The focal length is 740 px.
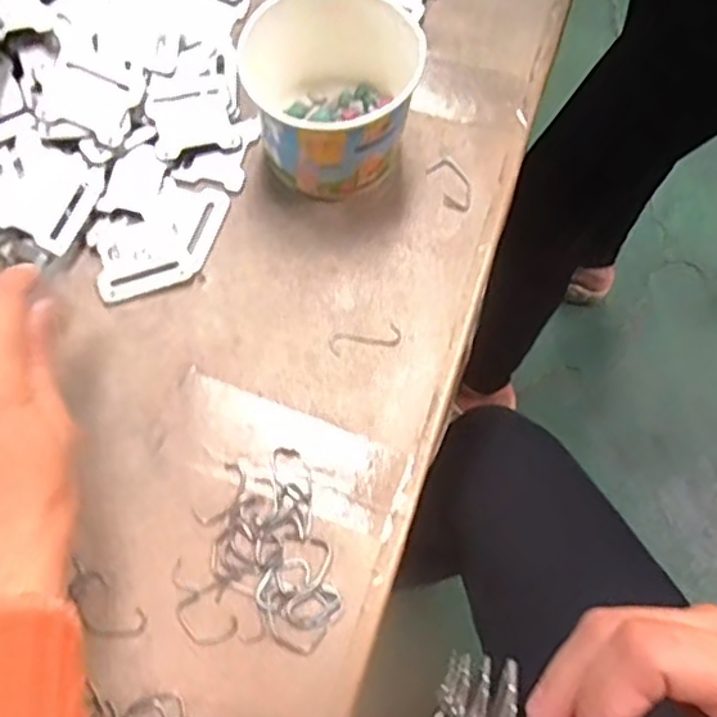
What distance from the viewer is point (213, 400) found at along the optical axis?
0.39 m

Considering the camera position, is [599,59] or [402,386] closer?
[402,386]

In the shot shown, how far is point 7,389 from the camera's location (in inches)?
11.00

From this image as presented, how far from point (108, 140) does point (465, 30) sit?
9.24 inches

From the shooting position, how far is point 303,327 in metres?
0.40

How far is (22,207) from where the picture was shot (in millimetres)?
410

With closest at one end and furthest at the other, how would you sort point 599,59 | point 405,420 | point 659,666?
point 659,666 < point 405,420 < point 599,59

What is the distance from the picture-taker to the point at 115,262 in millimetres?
410

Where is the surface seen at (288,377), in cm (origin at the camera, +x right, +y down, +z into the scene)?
(-3.7, 1.0, 39.1)

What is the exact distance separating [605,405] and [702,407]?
0.503ft

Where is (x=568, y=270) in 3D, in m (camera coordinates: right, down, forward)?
(0.250, -0.105, 0.888)

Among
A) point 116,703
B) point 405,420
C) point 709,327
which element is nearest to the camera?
point 116,703

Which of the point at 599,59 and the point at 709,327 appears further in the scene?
the point at 709,327

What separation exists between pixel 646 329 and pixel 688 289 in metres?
0.12

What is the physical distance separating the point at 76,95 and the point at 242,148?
9.5 cm

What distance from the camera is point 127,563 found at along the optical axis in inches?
14.06

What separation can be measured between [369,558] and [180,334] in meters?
0.15

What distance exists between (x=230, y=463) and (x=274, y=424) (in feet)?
0.10

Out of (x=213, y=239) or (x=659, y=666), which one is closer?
(x=659, y=666)

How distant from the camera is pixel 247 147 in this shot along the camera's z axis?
439 mm

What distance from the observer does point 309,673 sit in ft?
1.11

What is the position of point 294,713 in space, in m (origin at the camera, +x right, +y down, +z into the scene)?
(-0.028, 0.159, 0.333)

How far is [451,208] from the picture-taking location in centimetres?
43.0
